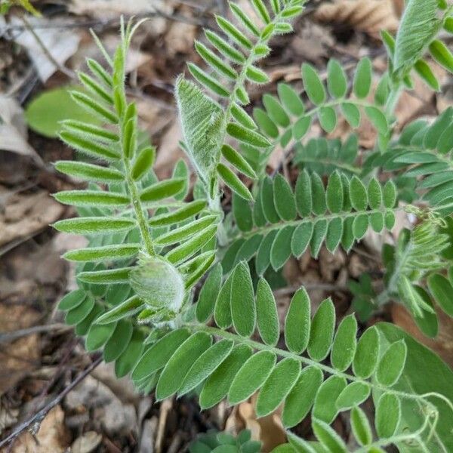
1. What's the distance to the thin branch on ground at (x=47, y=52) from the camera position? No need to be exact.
about 30cm
